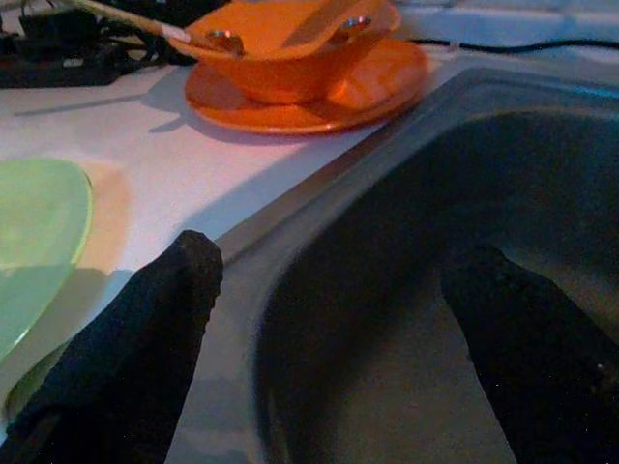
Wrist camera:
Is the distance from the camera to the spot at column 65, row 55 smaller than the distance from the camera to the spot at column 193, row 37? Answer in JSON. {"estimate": false}
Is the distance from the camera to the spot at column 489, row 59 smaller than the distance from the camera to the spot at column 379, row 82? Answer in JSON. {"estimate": false}
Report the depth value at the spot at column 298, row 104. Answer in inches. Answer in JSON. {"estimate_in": 12.5}
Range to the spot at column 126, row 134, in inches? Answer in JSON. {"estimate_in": 12.5}
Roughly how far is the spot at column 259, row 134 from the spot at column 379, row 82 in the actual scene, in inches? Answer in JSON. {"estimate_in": 4.4}
